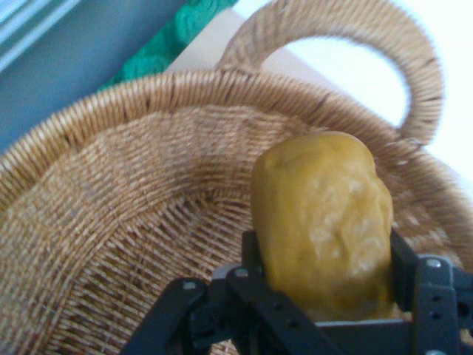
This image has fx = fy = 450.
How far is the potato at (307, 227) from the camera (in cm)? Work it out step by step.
True size ≈ 4.8 cm
Edge pixels: (255, 231), (392, 222)
Size in pixels = √((392 - 255)² + (231 - 222)²) = 137 px
Depth = focal length · true size / size in pixels = 450 · 4.8 / 137 = 15.8 cm
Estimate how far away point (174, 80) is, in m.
0.21
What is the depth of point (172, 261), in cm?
25.6
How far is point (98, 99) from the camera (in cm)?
20.2
